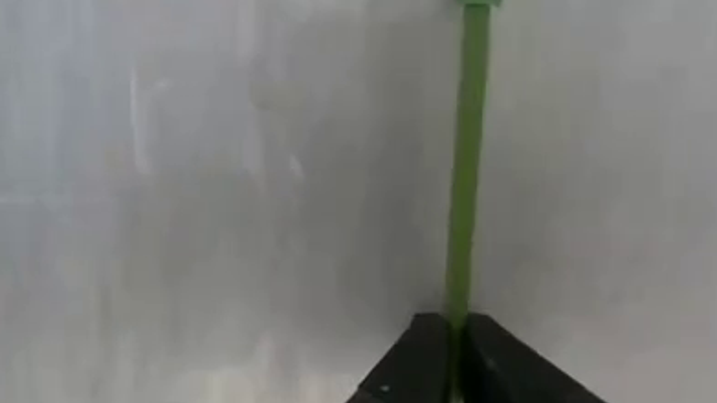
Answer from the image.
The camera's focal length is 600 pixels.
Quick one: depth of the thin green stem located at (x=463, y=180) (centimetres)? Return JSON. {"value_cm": 10.1}
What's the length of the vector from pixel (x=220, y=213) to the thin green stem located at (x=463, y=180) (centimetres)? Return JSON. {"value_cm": 4.2}
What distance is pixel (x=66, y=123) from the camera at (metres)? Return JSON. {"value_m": 0.103}
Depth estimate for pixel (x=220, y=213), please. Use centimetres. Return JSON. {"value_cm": 10.4}
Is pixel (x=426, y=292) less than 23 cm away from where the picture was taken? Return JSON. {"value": true}
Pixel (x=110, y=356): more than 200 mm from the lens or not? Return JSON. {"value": false}
